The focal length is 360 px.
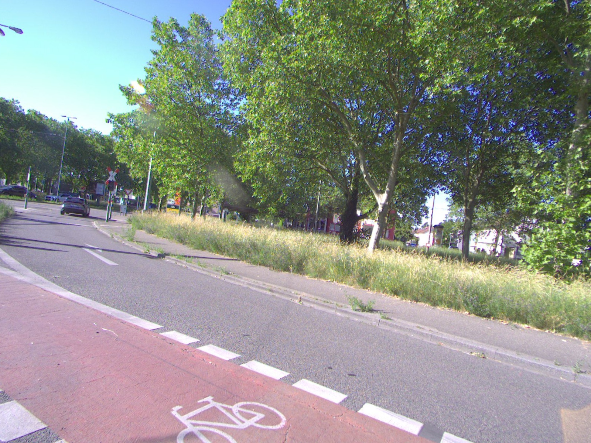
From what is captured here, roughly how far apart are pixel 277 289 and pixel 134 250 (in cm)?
792

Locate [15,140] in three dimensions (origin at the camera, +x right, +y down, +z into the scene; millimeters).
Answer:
(-48188, -13387, 65111)

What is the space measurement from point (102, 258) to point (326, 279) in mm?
6609

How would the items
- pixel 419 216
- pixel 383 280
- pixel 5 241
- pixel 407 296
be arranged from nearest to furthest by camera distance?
pixel 407 296
pixel 383 280
pixel 5 241
pixel 419 216

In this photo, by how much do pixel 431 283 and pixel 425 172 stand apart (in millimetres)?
21560

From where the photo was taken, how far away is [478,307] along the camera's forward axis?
7.73 m

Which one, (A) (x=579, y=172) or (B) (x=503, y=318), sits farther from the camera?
(A) (x=579, y=172)

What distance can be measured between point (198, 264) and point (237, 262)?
184 cm

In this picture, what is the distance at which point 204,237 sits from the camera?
14.7 m

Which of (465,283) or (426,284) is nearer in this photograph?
(465,283)

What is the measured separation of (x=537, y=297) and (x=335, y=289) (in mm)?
4525

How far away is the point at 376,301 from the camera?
24.3 feet

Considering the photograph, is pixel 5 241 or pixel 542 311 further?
pixel 5 241

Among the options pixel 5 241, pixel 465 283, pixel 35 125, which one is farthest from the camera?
pixel 35 125

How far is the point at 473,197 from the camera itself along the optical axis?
92.3ft

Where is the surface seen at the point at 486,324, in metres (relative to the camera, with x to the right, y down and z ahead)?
(3.85, 2.00, 7.16)

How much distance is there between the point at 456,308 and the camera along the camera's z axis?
8193mm

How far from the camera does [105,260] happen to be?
10.7 metres

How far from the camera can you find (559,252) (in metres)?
11.5

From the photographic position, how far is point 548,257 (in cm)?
1145

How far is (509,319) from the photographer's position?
24.5ft

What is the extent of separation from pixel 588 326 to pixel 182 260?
424 inches

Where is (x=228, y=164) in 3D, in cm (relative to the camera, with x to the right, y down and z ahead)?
(-449, -366, 2494)
